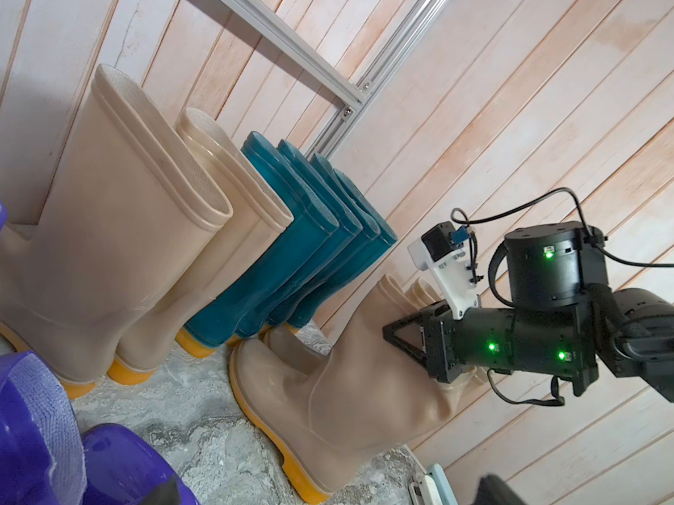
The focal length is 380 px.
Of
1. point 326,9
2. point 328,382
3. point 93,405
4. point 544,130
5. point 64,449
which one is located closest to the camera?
point 64,449

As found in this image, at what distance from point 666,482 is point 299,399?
636 millimetres

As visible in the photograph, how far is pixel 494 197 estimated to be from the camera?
736mm

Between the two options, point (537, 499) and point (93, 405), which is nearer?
point (93, 405)

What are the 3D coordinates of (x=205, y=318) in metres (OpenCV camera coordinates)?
(-0.172, 0.082, 0.489)

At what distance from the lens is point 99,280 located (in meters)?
0.312

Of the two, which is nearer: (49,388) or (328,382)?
(49,388)

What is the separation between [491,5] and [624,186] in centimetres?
38.1

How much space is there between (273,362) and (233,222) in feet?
0.821

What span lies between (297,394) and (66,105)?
436 mm

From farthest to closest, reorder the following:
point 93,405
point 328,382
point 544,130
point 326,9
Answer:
point 544,130 > point 326,9 > point 328,382 > point 93,405

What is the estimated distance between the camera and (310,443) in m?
0.477

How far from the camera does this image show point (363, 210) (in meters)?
0.625

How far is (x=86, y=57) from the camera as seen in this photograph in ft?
1.448

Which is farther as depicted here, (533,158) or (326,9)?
(533,158)

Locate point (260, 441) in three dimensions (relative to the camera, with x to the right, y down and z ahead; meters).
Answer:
(-0.101, 0.235, 0.488)

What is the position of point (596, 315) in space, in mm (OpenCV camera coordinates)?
(206, 48, 307)

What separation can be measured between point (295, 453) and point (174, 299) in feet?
0.813

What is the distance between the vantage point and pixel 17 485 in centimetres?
16.5

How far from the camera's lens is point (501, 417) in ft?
2.395

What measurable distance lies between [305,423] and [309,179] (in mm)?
304

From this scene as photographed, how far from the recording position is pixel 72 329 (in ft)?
1.099

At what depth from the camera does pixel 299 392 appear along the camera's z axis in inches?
19.65
